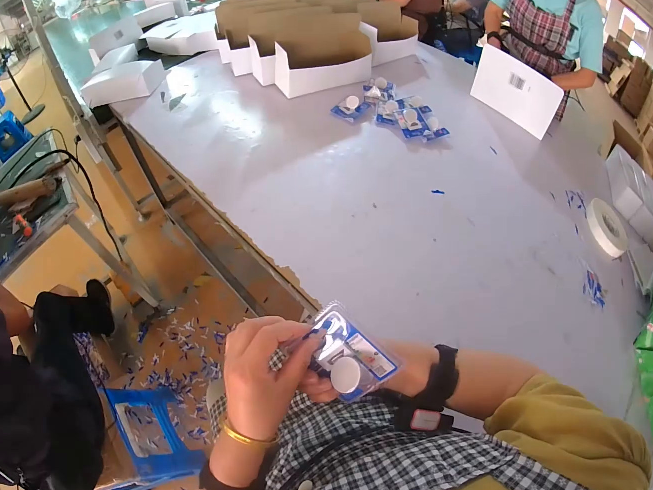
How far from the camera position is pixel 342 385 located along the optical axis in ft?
0.89

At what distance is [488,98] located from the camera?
82.8cm

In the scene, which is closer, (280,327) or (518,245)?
(280,327)

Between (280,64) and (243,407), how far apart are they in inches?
31.50

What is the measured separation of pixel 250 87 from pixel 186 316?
0.93 m

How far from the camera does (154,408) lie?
2.620ft

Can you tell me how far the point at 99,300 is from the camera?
3.444ft

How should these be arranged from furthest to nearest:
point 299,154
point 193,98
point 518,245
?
point 193,98, point 299,154, point 518,245

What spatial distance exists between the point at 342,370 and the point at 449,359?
134 mm

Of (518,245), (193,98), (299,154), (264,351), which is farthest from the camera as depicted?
(193,98)

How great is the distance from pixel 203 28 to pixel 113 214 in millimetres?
1165

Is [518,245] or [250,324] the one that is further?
[518,245]

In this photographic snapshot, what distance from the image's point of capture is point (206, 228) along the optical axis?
1.32 metres

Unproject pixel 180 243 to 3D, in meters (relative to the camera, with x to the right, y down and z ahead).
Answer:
(-0.684, -0.011, 1.325)

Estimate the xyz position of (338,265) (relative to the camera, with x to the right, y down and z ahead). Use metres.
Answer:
(0.021, 0.034, 0.515)

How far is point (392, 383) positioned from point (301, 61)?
0.75m

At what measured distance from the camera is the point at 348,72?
0.78 m

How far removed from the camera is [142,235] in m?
1.36

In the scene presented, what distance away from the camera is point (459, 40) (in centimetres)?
184.1

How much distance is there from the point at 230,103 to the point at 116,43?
0.89 m

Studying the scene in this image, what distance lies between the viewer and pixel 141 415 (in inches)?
36.45

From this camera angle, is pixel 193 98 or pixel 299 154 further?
pixel 193 98

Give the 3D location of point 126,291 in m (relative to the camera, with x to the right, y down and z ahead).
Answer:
(-0.827, 0.192, 1.074)
